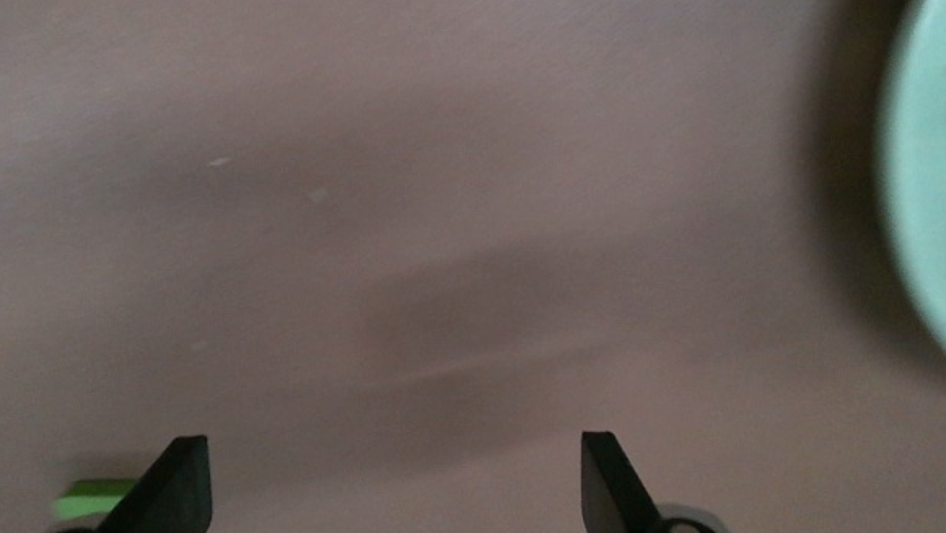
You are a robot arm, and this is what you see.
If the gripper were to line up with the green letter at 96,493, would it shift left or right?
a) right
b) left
b
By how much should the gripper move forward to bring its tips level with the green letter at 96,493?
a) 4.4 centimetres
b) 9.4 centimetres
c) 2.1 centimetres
a
